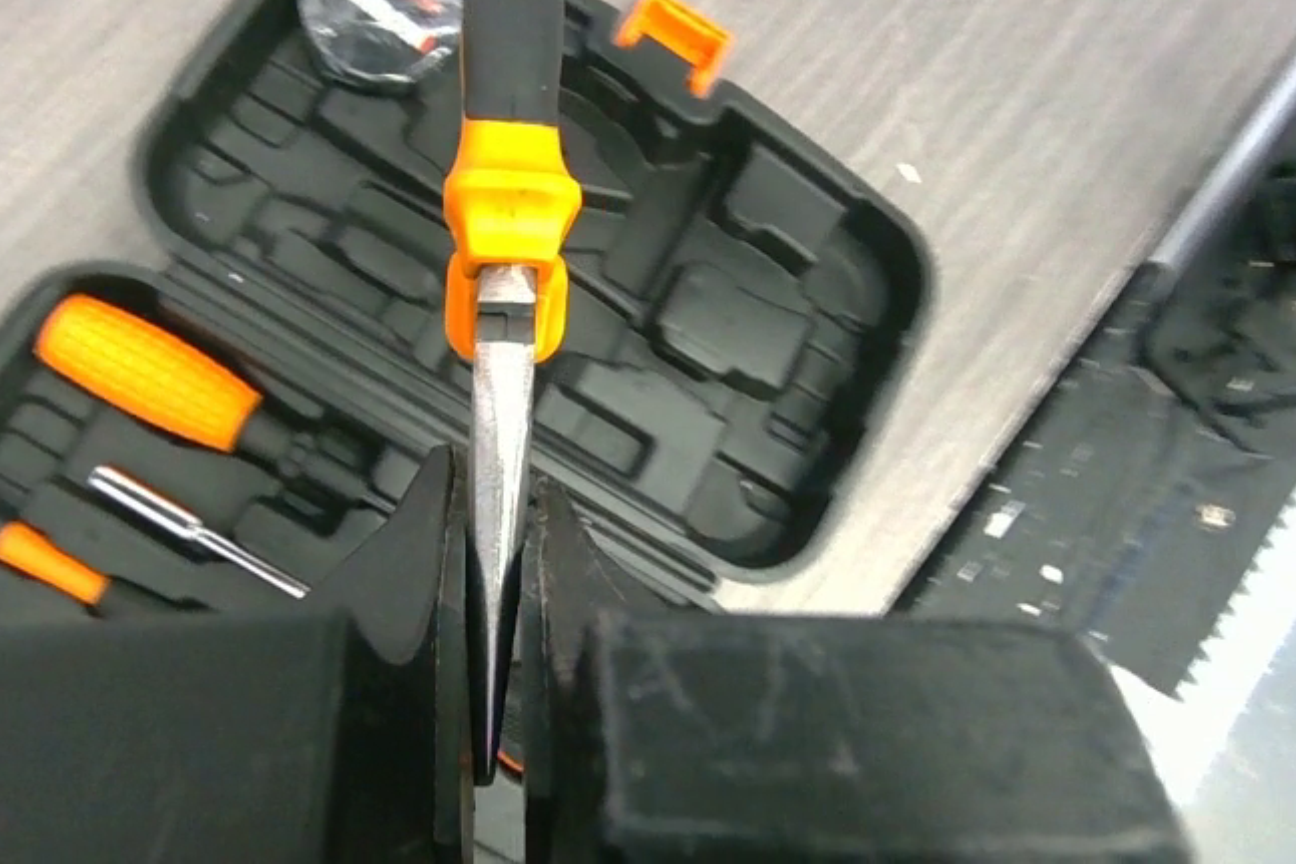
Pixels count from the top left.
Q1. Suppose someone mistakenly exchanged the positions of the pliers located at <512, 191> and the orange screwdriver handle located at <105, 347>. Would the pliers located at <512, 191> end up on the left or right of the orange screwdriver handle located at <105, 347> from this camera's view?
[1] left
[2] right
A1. 1

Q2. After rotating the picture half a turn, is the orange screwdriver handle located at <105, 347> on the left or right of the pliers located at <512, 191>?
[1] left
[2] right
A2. 2

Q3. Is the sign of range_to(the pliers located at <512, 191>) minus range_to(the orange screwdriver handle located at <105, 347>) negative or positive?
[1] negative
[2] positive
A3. 1

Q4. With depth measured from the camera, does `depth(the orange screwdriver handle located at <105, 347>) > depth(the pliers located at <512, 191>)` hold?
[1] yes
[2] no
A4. 1

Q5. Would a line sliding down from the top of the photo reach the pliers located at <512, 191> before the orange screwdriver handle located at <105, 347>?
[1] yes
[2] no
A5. 1

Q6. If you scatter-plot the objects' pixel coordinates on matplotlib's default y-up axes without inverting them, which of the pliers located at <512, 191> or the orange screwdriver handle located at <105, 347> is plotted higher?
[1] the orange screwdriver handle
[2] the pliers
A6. 1

